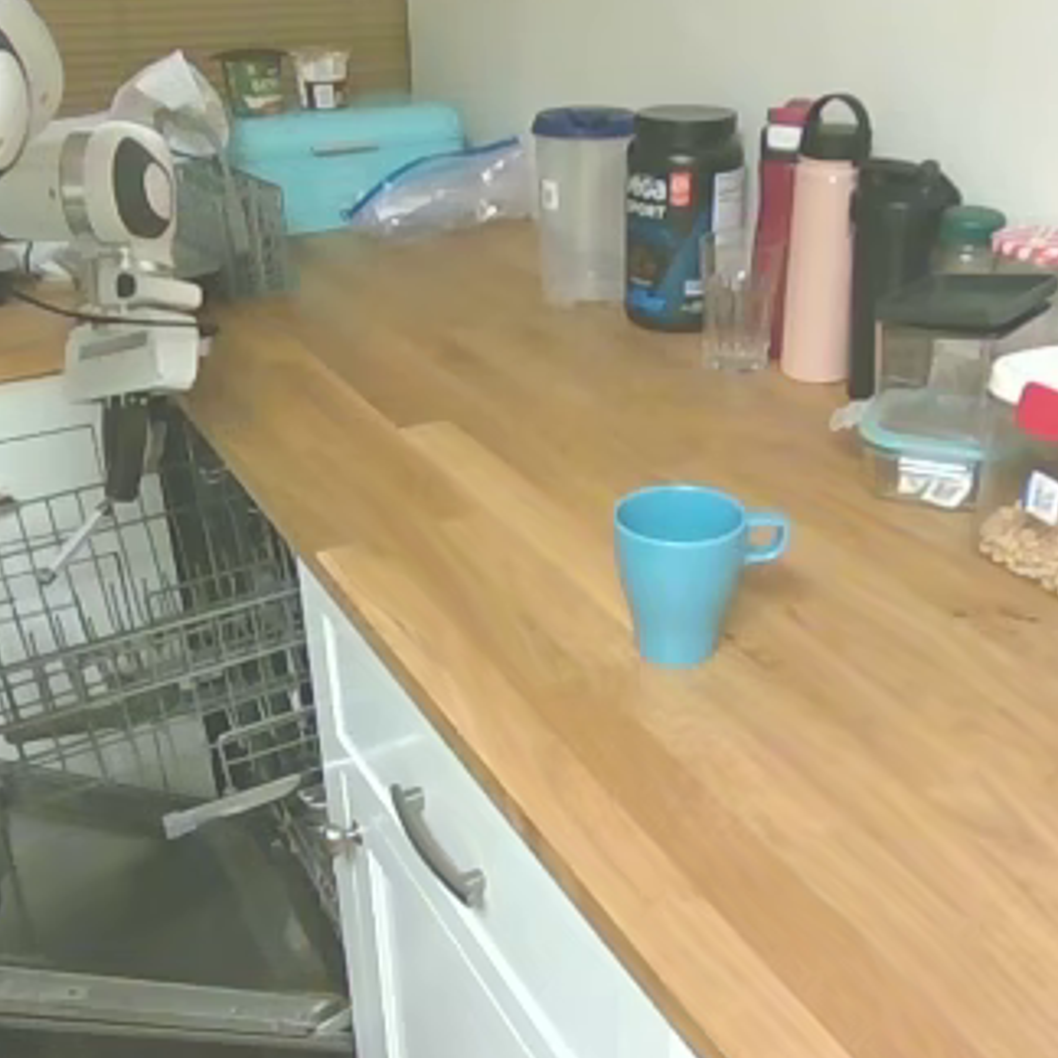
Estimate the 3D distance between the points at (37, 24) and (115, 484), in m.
0.46
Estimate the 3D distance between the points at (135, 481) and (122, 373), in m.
0.10
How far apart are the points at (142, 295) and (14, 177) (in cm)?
13.9
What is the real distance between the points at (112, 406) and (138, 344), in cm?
8.3
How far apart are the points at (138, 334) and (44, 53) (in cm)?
32.8
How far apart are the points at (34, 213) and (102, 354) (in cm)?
15.7
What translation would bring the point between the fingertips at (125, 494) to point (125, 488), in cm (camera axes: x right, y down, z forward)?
0.3, -0.6, -0.8
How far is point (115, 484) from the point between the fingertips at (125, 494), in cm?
1.5
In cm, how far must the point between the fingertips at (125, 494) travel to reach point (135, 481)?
1.6
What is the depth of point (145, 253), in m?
1.20
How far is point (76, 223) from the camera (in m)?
1.12
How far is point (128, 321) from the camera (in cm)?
118.9
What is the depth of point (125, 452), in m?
1.22
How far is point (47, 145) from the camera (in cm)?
110.8
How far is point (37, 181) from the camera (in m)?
1.10
